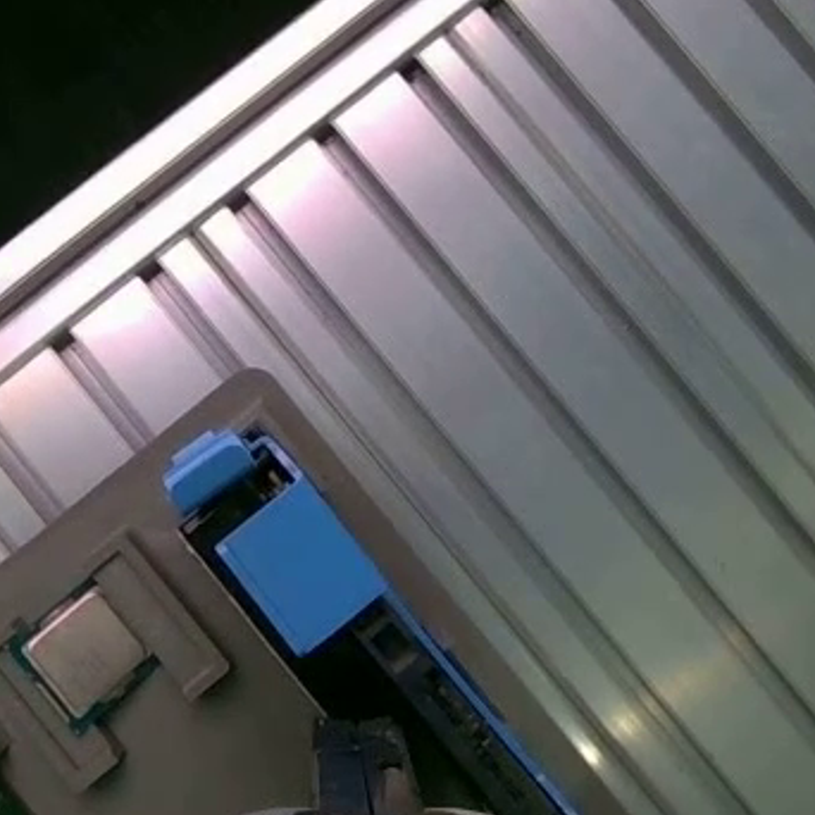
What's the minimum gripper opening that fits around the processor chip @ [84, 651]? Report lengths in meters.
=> 0.031 m
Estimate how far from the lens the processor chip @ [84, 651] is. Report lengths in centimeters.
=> 30.6 cm
